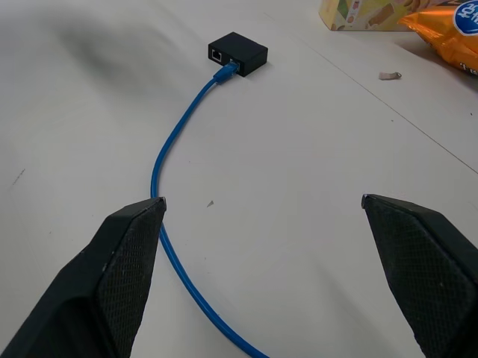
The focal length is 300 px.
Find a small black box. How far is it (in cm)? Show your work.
Location: (234, 48)
Opposite edges: (213, 42), (261, 65)
Apparent size = √((261 - 213)² + (65 - 42)²) = 53 px
Physical size ≈ 5.9 cm
Depth = focal length · physical size / apparent size = 300 · 5.9 / 53 = 33.4 cm
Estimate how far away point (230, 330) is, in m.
0.160
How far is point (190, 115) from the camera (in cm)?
27.0
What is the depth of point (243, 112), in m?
0.277
